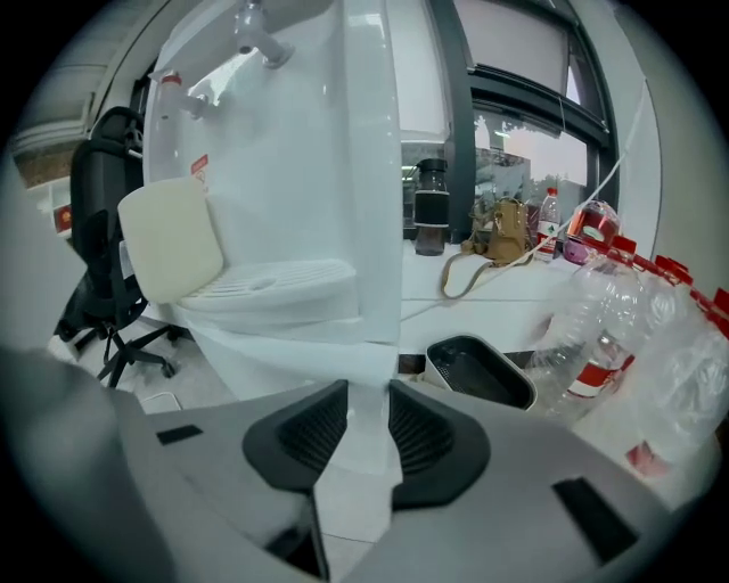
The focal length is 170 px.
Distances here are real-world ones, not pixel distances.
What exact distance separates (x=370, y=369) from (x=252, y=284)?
0.104 m

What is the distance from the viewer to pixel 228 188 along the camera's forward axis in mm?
117

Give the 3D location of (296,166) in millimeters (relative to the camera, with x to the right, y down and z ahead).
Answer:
(-54, -96, 107)

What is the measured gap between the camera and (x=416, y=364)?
46.0cm

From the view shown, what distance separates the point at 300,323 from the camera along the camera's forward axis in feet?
0.424

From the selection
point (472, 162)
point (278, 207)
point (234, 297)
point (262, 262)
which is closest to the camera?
point (234, 297)

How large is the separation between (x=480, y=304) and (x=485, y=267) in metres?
0.100

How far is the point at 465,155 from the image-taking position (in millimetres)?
438

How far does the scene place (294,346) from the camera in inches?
5.31

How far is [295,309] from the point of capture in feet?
0.370

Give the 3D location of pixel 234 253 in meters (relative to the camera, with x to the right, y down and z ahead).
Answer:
(-0.130, -0.039, 0.140)

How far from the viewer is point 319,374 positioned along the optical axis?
0.114 metres

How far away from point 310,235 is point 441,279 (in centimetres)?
33.7

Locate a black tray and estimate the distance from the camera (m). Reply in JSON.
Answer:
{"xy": [480, 369], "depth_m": 0.382}

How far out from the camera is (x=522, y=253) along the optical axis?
0.352 meters

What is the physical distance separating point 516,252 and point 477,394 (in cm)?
36.4

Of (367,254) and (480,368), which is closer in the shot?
(367,254)
